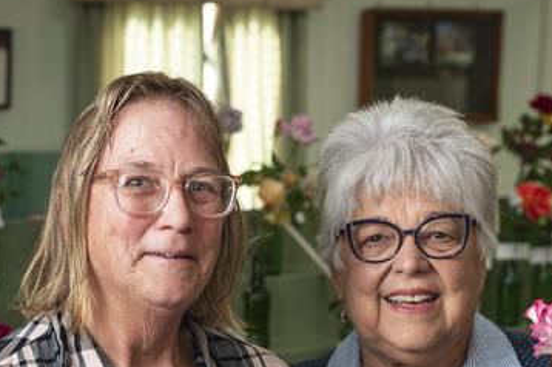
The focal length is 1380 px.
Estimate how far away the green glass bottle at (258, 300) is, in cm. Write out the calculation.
Opposite edges: (259, 257), (254, 342)
Real size ~ 23.8 cm
Size in the image = sqrt((259 - 254)**2 + (342 - 257)**2) = 85 px
Depth = focal length * real size / size in the image = 1380 * 23.8 / 85 = 386.4 cm
